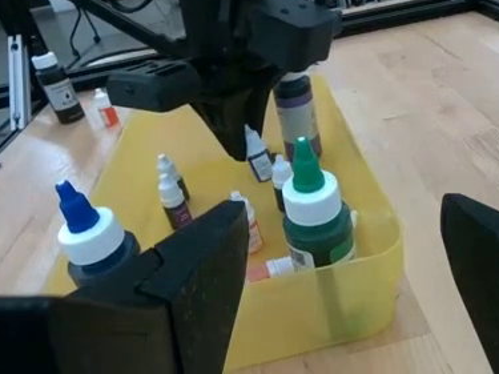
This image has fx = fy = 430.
Operator: The green bottle @ [317, 221] — how wide is it in reality in mm? Roughly is fine.
Robot: 25 mm
Operator: What's the span of the green bottle @ [317, 221] along its longest direction in mm? Roughly is fine.
Robot: 60 mm
Operator: What's the camera's distance to the small dark bottle @ [53, 79] in mm? Roughly is fine.
Robot: 553 mm
Operator: How far does the camera sit from the green bottle @ [317, 221] in mm? Roughly is fine.
Robot: 192 mm
Operator: Depth reading at the blue-capped bottle @ [100, 246] in mm? Roughly is fine.
Robot: 207 mm
Operator: Next, the distance between the green bottle @ [317, 221] and the small dark bottle @ [53, 79]. (in mm) Roughly is fine.
Robot: 501 mm
